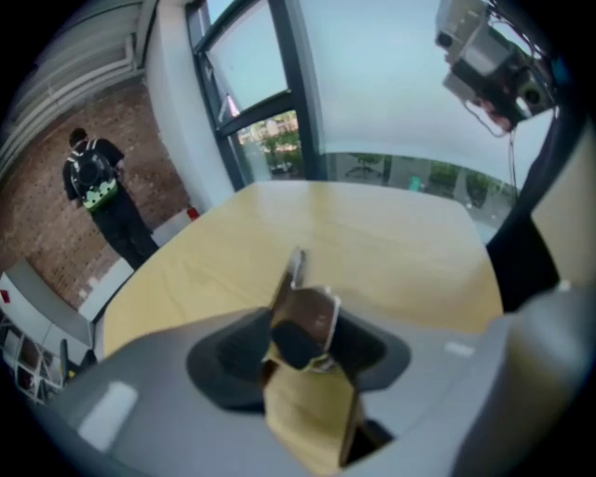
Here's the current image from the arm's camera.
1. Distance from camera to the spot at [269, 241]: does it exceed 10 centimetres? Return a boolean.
true
